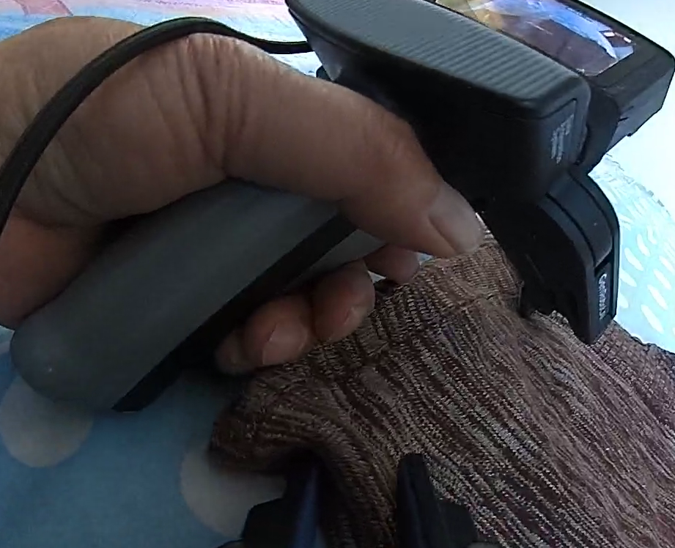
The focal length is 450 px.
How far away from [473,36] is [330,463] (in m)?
0.105

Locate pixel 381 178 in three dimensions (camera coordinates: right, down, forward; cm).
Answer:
(0.8, -1.9, 8.7)

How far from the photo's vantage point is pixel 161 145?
0.077 meters

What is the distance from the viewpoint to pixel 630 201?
64.1 centimetres

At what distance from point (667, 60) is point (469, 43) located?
0.311 feet

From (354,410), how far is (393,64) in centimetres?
9.6

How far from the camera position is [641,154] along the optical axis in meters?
1.659

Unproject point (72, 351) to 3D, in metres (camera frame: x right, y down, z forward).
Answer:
(-0.058, 0.015, 0.085)

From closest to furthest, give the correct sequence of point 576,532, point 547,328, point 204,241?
point 204,241 < point 576,532 < point 547,328

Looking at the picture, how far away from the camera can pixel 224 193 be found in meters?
0.092

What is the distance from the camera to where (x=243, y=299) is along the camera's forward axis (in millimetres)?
109

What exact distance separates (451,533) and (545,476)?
77mm

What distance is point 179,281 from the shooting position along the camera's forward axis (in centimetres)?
9.0

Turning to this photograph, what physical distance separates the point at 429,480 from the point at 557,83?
0.300ft

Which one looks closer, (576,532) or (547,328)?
(576,532)

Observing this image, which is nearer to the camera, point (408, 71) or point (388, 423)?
point (408, 71)

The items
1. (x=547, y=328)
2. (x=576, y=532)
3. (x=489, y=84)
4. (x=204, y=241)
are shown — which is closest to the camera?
(x=489, y=84)

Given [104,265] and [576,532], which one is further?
[576,532]

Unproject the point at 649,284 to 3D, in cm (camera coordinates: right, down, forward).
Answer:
(31.9, -0.2, 38.3)

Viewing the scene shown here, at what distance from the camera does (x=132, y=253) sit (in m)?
0.090

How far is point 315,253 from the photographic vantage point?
112 millimetres

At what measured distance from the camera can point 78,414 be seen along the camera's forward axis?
0.353ft

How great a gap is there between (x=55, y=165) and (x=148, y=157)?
1.9 cm
